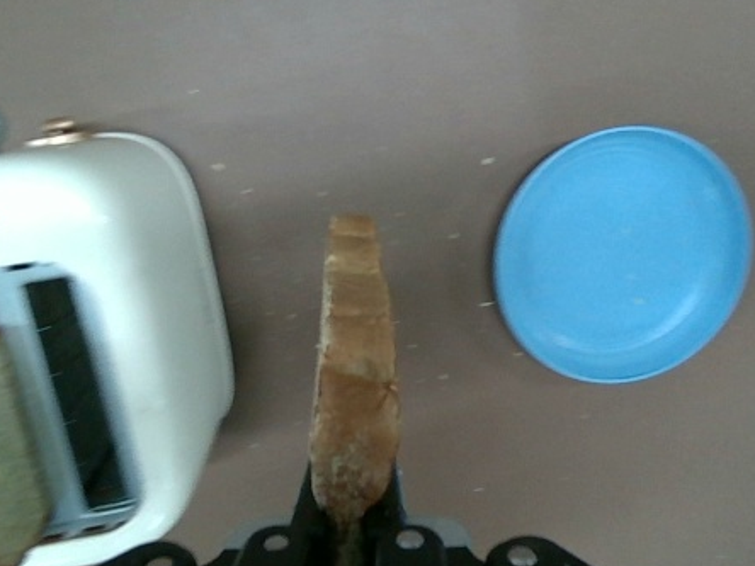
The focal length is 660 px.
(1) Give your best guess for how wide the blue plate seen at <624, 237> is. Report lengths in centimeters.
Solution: 20.0 centimeters, roughly.
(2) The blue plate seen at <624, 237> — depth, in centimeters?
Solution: About 50.9 centimeters.
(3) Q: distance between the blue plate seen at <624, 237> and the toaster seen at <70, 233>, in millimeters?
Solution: The distance is about 386 millimeters.
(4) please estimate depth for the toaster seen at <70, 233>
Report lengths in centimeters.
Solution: The depth is 31.2 centimeters.
